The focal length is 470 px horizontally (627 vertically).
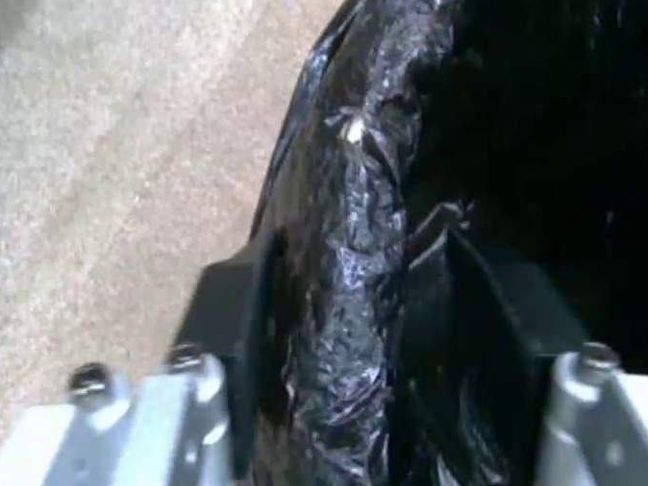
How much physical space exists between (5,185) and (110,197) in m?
0.07

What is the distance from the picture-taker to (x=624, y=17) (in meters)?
0.16

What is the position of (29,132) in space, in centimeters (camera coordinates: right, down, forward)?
(-21.3, -6.0, 34.0)

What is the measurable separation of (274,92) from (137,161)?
11.5 centimetres

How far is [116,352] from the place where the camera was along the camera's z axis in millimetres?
323

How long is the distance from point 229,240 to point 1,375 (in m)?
0.16

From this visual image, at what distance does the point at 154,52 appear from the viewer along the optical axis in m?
0.37

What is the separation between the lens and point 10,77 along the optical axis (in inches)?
13.60

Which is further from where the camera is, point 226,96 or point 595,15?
point 226,96

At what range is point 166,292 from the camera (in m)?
0.34

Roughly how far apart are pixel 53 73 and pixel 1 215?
0.09m

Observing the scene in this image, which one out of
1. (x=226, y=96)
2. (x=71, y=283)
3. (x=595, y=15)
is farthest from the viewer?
(x=226, y=96)

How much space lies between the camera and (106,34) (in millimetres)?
368

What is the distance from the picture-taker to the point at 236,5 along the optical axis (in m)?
0.40

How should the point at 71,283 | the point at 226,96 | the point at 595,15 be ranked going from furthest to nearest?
the point at 226,96 > the point at 71,283 > the point at 595,15

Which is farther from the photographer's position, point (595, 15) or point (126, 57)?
point (126, 57)

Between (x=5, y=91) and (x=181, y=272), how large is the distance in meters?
0.16

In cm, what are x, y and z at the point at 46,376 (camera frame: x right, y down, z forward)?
(-18.4, 6.7, 31.0)

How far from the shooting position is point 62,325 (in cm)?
31.9

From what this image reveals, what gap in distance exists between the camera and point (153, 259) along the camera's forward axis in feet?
1.12

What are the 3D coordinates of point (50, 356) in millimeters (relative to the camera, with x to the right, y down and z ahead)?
(-184, 57, 314)

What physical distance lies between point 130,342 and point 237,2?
0.737 ft
